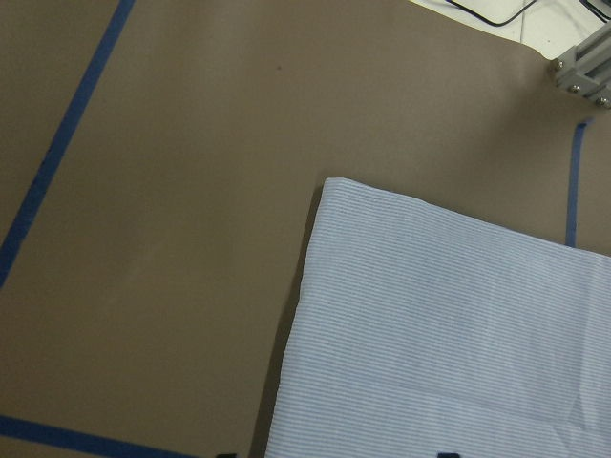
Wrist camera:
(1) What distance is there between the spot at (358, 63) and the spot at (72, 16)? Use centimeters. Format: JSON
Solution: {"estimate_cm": 21.4}
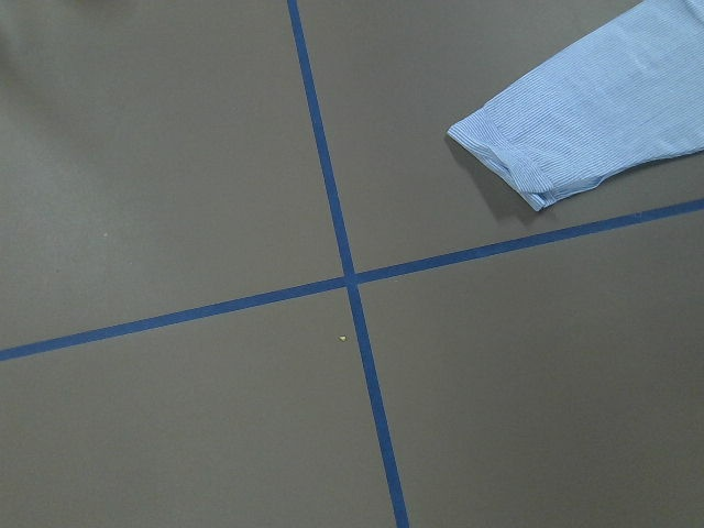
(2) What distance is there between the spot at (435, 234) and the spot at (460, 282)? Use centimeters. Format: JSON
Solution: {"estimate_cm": 4.9}
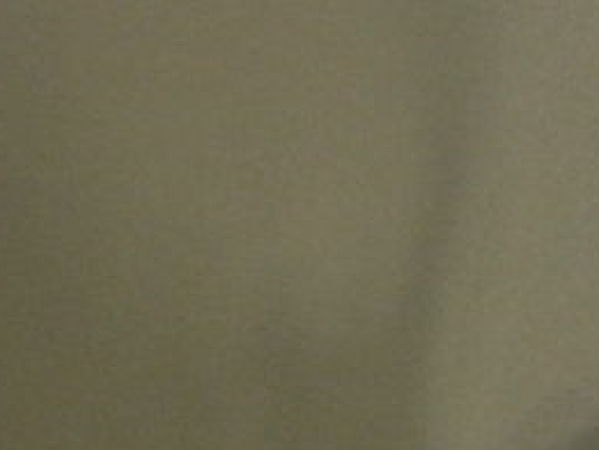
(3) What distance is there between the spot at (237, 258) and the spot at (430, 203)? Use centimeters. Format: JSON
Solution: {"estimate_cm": 3.1}
